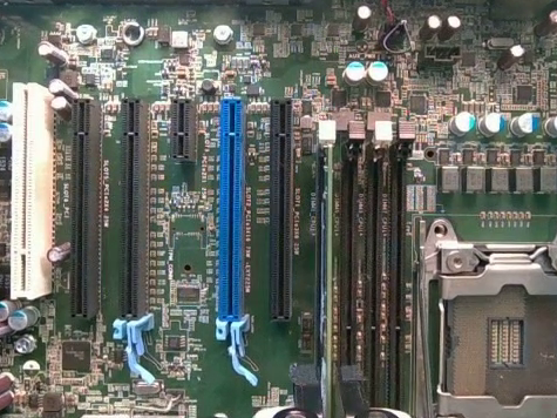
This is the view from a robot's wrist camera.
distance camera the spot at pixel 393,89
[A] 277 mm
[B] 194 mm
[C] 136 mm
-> [B]
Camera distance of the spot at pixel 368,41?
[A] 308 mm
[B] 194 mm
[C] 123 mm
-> [B]
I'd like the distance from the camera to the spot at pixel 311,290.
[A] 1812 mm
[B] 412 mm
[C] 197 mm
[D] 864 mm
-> [C]
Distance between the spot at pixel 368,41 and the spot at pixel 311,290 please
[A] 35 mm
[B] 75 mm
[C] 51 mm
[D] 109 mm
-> [D]
